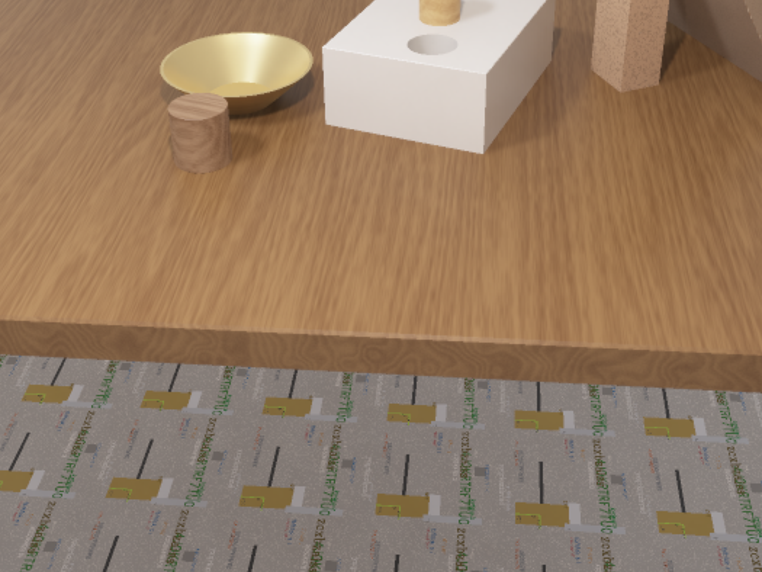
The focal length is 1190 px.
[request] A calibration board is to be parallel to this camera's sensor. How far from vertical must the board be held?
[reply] Around 36 deg.
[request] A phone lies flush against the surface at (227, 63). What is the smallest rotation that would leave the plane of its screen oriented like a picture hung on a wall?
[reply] Around 48 deg.
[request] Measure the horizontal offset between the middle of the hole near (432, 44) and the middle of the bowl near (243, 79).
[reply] Around 15 cm.
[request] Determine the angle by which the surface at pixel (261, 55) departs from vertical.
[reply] Around 47 deg.
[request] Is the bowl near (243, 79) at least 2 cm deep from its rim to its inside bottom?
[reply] Yep.
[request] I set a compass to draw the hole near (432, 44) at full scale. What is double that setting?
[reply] Around 4 cm.
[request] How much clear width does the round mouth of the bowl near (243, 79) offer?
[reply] Around 11 cm.
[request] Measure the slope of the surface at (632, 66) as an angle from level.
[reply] Around 90 deg.
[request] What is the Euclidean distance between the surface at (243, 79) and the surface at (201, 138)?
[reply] Around 14 cm.
